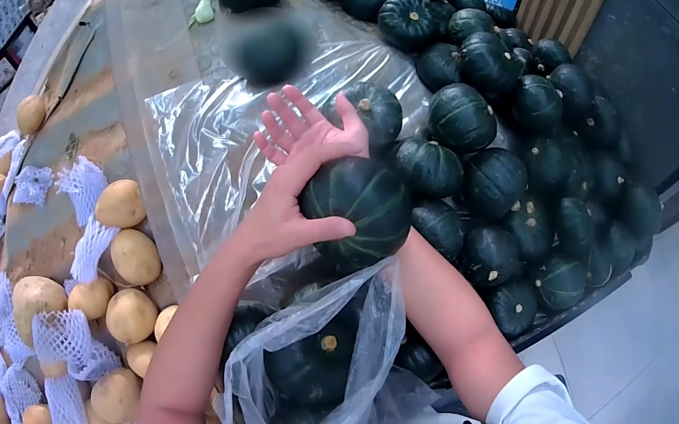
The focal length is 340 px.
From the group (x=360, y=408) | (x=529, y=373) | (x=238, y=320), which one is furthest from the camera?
(x=238, y=320)

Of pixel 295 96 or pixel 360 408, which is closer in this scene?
pixel 360 408

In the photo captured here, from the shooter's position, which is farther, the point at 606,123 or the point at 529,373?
the point at 606,123

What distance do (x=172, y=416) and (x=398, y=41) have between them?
1.804 ft

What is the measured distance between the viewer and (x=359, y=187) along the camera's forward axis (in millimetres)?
270

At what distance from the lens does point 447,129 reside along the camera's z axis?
39.1cm

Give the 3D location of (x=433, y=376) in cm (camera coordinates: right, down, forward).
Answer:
(11.9, 20.0, 37.2)

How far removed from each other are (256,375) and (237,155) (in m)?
0.274

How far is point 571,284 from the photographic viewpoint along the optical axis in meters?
0.404

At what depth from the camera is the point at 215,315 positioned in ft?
0.941

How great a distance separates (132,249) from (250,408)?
239mm

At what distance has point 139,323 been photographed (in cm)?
35.4

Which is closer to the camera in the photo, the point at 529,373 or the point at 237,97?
the point at 529,373

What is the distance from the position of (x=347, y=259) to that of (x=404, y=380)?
18.4 cm

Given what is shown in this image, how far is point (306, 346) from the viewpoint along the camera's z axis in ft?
0.960

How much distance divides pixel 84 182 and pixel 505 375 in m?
0.571

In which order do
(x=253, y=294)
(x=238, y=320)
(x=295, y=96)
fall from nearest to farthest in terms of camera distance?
(x=238, y=320)
(x=295, y=96)
(x=253, y=294)

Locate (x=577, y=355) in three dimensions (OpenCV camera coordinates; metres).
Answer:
(1.082, 0.589, 1.137)

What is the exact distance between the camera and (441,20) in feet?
1.667

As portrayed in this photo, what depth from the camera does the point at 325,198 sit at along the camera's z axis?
27.4 cm

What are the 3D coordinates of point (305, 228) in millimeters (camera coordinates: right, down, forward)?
(-28, 13, 273)

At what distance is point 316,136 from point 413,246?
0.527 feet

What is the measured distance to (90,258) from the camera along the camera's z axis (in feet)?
1.118
